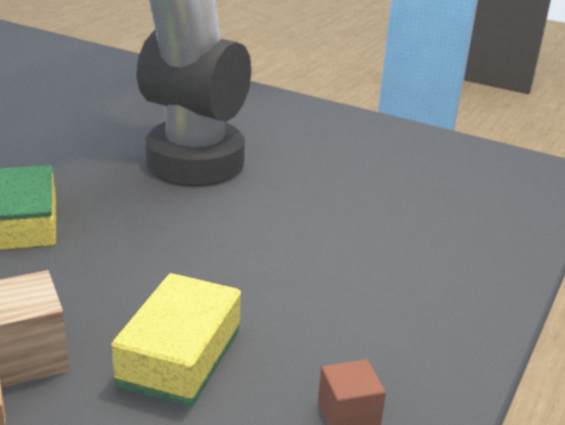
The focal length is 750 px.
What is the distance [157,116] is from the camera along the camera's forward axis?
0.90m

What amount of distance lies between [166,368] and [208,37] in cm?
33.6

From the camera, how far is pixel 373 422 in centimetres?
46.8

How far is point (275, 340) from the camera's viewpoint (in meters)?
0.54

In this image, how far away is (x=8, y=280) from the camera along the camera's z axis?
507 mm

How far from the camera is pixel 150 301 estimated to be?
1.694 feet

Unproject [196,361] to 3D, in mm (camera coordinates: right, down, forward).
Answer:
(-54, 93, 470)

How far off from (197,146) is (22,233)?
195 mm

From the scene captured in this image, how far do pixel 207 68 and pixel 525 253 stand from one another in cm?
33.0

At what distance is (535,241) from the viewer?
687 millimetres

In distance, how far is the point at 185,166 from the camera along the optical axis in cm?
73.1

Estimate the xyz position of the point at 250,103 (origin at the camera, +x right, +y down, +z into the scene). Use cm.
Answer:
(-4.0, -13.7, 94.8)

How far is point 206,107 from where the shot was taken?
0.70 meters

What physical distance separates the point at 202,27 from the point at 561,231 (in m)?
0.38

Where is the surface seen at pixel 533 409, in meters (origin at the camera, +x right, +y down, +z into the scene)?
(0.529, 0.415, 1.590)

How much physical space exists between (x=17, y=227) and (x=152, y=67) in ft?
0.65

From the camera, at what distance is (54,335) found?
1.598 feet
